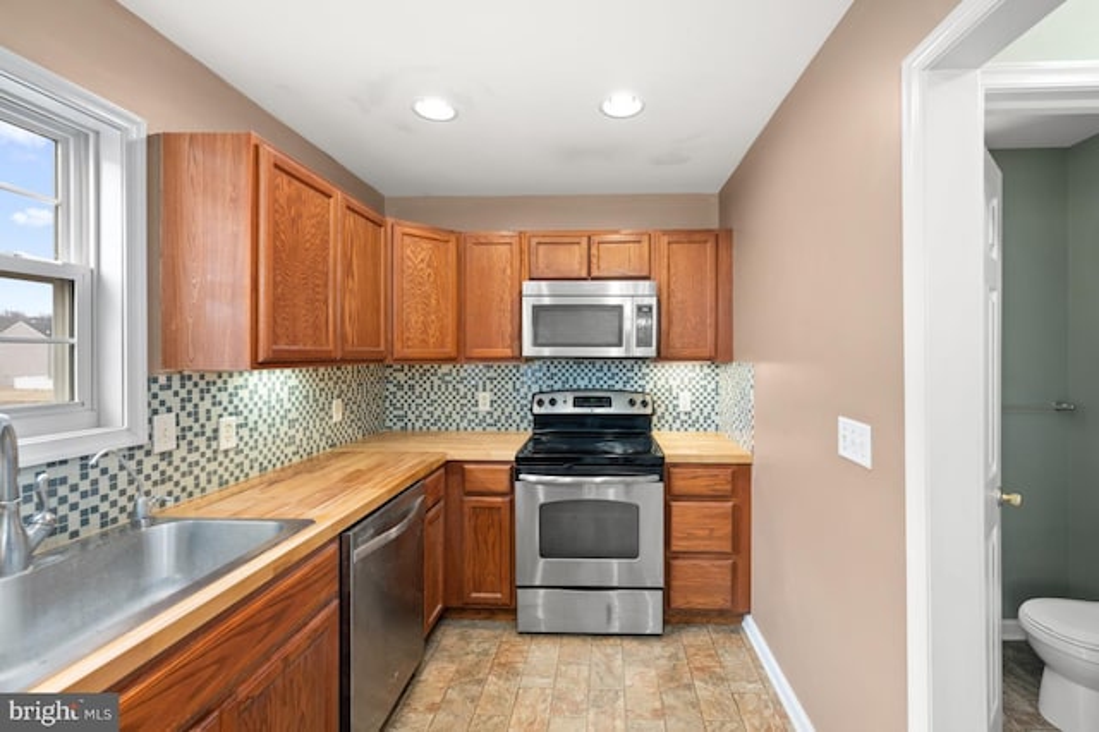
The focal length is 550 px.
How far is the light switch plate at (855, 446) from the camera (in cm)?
156.2
